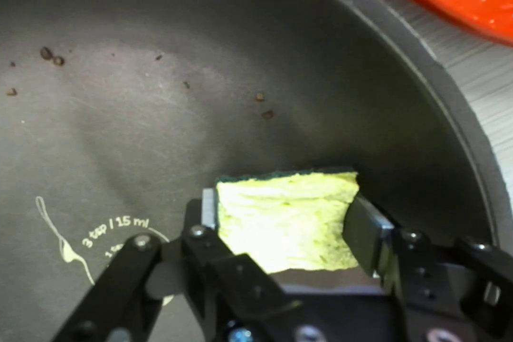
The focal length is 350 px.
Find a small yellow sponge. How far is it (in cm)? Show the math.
Location: (281, 213)
Endpoints: (286, 176), (291, 268)
Size in pixels = sqrt((291 - 286)^2 + (268 - 176)^2) = 92 px
Physical size: about 4.3 cm
Depth = focal length * physical size / size in pixels = 350 * 4.3 / 92 = 16.4 cm
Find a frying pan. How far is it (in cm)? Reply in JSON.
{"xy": [62, 166], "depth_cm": 18.1}
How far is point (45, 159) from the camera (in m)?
0.18
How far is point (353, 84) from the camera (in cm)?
14.5
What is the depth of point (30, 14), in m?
0.15
